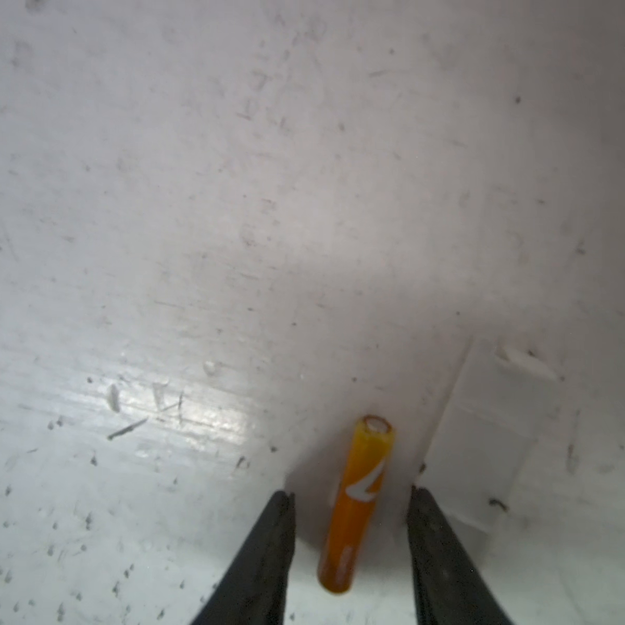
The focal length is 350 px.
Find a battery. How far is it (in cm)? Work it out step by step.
Position in the image: (374, 437)
Endpoints: (331, 591), (379, 416)
Size in pixels = sqrt((379 - 331)^2 + (591 - 416)^2) = 181 px
Physical size ≈ 4.7 cm
Depth = focal length * physical size / size in pixels = 350 * 4.7 / 181 = 9.1 cm
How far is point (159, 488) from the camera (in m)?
0.095
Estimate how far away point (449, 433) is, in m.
0.095
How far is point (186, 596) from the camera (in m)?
0.100
